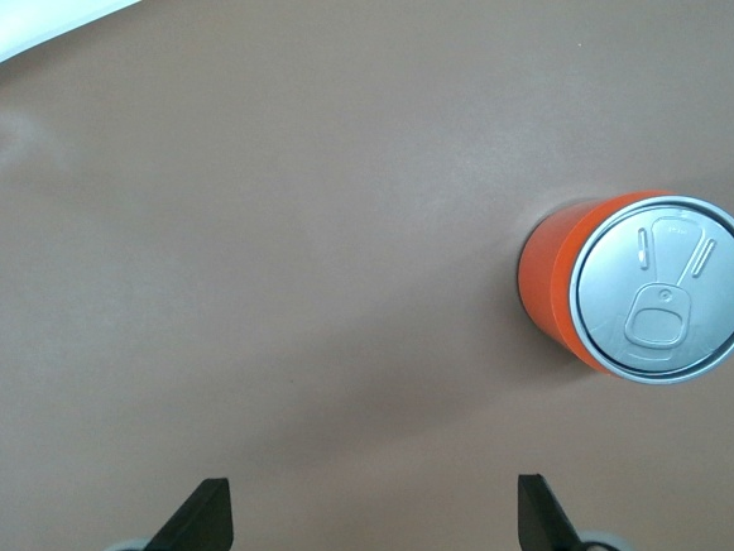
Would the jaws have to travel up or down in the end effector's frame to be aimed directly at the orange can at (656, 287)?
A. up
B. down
A.
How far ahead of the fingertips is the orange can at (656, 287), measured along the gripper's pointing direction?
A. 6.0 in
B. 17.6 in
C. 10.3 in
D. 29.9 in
C.
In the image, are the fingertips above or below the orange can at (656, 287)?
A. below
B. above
A.
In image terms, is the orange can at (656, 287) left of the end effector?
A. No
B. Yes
A.
